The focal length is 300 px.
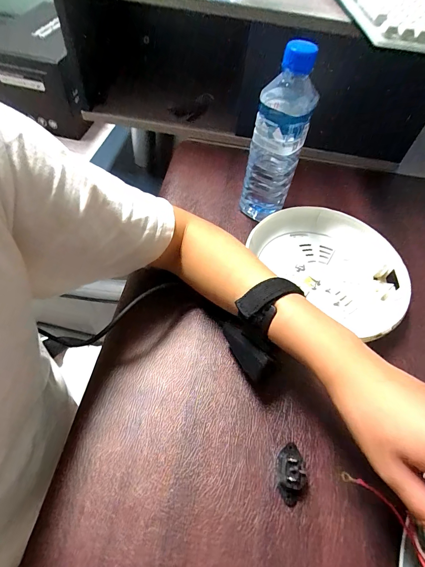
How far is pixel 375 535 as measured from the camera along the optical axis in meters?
0.261

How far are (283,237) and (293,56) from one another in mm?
217

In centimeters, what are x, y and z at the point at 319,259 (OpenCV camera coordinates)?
(14.9, -3.3, 42.6)

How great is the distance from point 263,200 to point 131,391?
0.319 m

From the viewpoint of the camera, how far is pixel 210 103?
0.603 m

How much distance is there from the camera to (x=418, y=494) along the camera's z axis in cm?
18.3

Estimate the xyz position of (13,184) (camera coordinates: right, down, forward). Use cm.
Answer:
(-13.6, -6.8, 20.8)

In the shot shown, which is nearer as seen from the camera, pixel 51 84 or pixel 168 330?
pixel 168 330

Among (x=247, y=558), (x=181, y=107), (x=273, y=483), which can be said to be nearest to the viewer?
(x=247, y=558)

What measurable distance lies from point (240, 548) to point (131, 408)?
0.150 metres

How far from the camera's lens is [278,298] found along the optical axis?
0.270 m

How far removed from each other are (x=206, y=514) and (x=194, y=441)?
58 mm

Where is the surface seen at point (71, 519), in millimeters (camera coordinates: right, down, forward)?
(-116, 195, 252)

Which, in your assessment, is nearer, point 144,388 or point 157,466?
point 157,466

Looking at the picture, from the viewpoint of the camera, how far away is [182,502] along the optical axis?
0.870 feet

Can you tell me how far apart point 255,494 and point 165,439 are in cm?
9.4

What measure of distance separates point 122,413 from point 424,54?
53.3 centimetres

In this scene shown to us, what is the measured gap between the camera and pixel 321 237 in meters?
0.451

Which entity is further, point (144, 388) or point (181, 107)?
point (181, 107)

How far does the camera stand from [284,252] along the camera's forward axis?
1.415ft

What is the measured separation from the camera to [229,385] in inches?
12.86

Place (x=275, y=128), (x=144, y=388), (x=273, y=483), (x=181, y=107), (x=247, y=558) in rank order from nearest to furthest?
(x=247, y=558) < (x=273, y=483) < (x=144, y=388) < (x=275, y=128) < (x=181, y=107)

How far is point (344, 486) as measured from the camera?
0.284m
